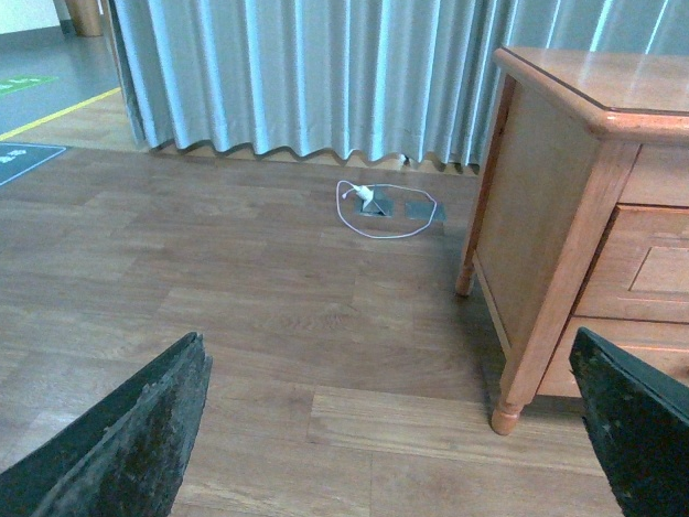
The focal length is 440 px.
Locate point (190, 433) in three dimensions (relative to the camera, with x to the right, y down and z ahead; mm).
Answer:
(-32, 36, 89)

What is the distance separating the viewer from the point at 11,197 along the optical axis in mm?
1345

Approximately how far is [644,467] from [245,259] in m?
1.08

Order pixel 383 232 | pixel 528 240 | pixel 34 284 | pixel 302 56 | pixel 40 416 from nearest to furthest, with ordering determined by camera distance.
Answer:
pixel 528 240
pixel 40 416
pixel 34 284
pixel 383 232
pixel 302 56

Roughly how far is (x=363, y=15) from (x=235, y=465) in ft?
4.38

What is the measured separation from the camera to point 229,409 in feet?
2.41

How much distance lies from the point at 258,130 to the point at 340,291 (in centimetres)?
84.4

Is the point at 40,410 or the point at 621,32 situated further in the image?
the point at 621,32

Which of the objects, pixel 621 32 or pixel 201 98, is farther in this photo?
pixel 201 98

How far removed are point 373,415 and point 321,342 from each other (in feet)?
0.65

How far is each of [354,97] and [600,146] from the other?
1.24m

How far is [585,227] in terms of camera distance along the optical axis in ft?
1.54

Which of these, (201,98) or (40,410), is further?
(201,98)

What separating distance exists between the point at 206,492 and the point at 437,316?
0.56m

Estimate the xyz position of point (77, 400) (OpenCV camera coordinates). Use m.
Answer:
(-0.458, 0.244, 0.744)

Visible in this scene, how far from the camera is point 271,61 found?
1486mm

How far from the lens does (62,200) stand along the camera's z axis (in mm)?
1344

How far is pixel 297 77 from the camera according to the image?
1489mm

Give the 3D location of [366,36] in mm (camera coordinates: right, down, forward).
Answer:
(72, -719, 1429)

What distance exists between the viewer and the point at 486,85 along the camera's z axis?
1448 millimetres

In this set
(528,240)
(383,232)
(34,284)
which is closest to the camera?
(528,240)

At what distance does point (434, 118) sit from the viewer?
5.176ft

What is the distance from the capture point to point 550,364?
594 millimetres
